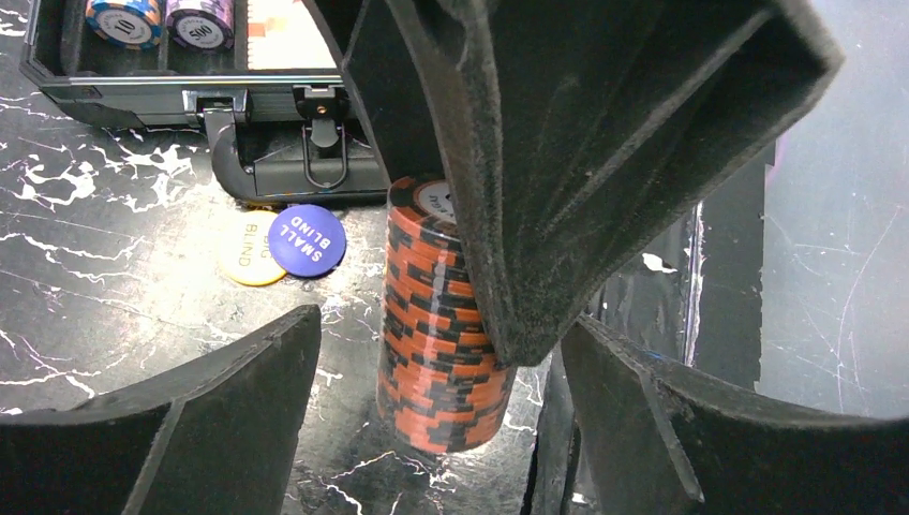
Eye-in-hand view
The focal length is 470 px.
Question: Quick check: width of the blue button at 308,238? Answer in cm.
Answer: roughly 5 cm

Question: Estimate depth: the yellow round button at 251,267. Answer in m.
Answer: Approximately 0.28 m.

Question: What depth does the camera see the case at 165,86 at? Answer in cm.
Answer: I'd say 26 cm.

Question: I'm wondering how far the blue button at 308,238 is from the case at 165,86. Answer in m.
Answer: I get 0.12 m.

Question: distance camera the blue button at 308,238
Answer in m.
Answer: Its depth is about 0.29 m.

